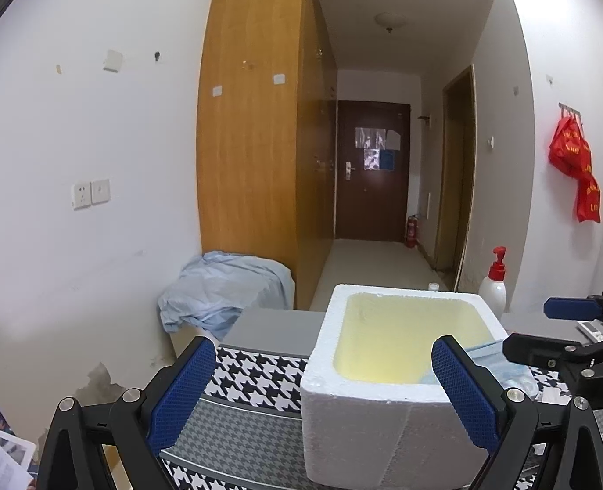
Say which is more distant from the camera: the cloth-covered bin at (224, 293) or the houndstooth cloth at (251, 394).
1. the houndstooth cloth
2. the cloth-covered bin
2

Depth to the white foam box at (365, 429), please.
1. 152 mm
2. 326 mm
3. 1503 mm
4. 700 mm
1

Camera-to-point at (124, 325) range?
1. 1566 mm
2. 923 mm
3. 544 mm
2

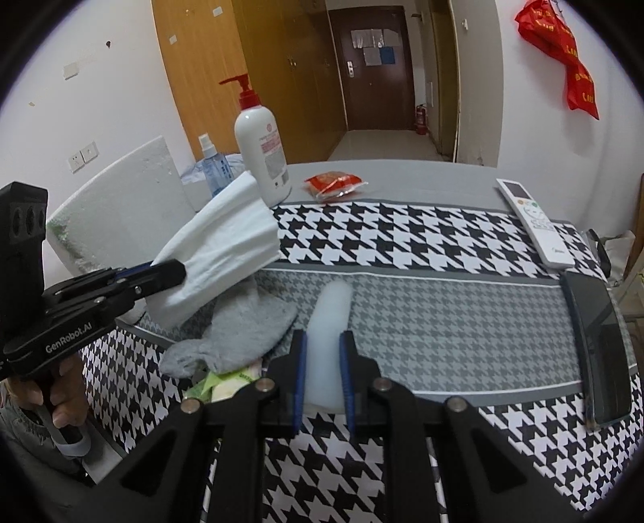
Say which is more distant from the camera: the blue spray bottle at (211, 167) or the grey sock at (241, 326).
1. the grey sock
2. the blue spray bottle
2

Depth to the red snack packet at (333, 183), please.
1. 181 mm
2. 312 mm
2

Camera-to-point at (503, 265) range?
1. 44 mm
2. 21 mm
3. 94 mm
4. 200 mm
4

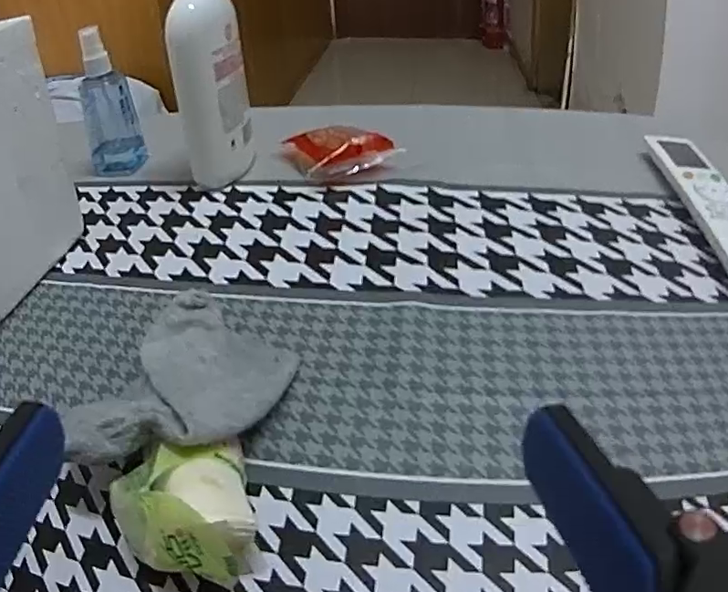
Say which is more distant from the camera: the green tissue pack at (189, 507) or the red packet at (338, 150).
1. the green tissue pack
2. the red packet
2

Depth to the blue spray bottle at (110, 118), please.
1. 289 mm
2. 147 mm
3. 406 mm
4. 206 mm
3

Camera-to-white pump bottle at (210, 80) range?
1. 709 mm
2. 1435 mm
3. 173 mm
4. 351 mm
4

